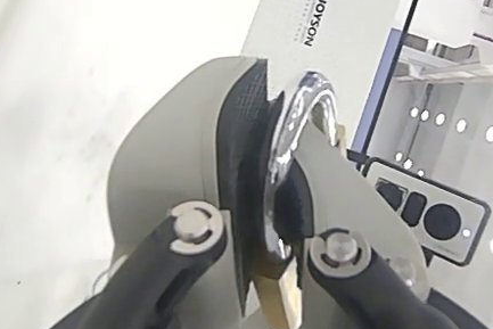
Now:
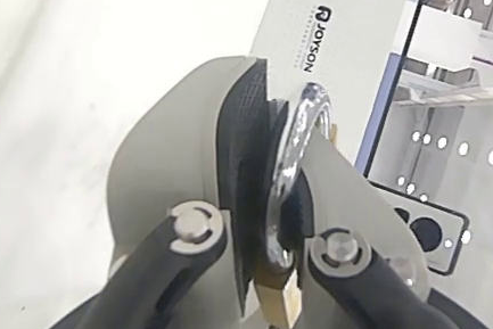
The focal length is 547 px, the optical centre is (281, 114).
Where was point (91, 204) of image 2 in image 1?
[89, 176]
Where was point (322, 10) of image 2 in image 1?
out of view
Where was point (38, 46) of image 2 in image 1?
[28, 12]
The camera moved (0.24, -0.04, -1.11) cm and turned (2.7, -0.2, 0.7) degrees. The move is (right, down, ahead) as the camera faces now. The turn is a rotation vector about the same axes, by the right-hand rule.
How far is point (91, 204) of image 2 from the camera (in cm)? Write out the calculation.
Same point in image 1: (89, 176)
Lens distortion: small
Without the rotation = (89, 176) rotated by (-2.7, 0.2, -0.7) degrees = (91, 205)
Parallax in y = 205 - 204 = 1 px, too small to triangulate
Depth by eye ≈ 32.6 cm
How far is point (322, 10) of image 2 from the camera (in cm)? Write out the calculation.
Same point in image 1: out of view, so can't triangulate
Depth by eye ≈ 302.3 cm
